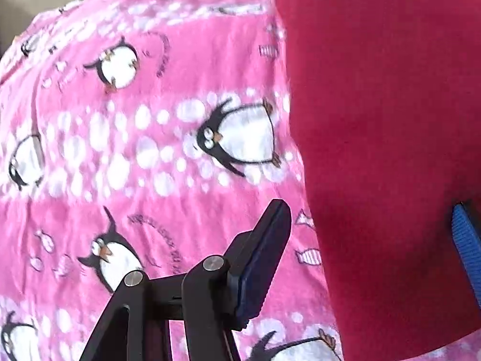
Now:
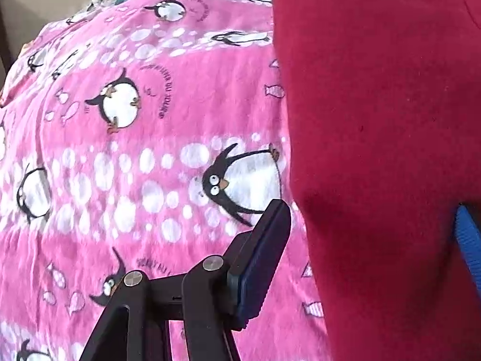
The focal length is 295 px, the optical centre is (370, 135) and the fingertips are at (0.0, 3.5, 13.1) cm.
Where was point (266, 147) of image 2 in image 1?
[259, 101]
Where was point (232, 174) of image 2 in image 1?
[226, 127]
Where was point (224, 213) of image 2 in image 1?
[217, 164]
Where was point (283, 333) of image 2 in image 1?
[276, 285]
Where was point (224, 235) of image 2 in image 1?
[216, 186]
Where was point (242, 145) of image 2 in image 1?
[237, 100]
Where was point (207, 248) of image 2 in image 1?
[200, 200]
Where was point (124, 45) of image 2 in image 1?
[122, 18]
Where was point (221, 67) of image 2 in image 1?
[218, 32]
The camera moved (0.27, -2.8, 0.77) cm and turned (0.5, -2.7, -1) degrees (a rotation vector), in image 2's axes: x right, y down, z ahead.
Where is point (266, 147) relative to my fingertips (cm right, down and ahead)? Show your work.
Same point in image 1: (259, 101)
Lens distortion: small
With the camera's turn undone = (259, 101) rotated by (-0.5, 2.7, 1) degrees = (275, 102)
Disparity in y = 102 - 147 = -45 px
Pixels from centre = 102 - 135 = -33 px
Depth = (focal length * move down - pixels from centre * move ahead) / disparity = (295 * (-2.8) - (-33) * 0.77) / (-45) = (-826 - (-25.41)) / (-45) = -800.59 / (-45) = 17.8 cm
Right of the camera ~ -6.6 cm
Down from the camera ~ 0.7 cm
Offset = (right, down, depth) - fingertips = (-6.6, 0.7, 17.8) - (0.0, 3.5, 13.1) = (-6.6, -2.8, 4.7) cm
Between the fingers? no
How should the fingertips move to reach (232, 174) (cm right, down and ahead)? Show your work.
Same point in image 1: (226, 127)
Lens distortion: too large to triangulate
Depth by eye ~ 16.1 cm
Right of the camera ~ -8.2 cm
Down from the camera ~ 2.4 cm
Offset = (right, down, depth) - fingertips = (-8.2, 2.4, 16.1) - (0.0, 3.5, 13.1) = (-8.2, -1.1, 3.0) cm
Between the fingers? no
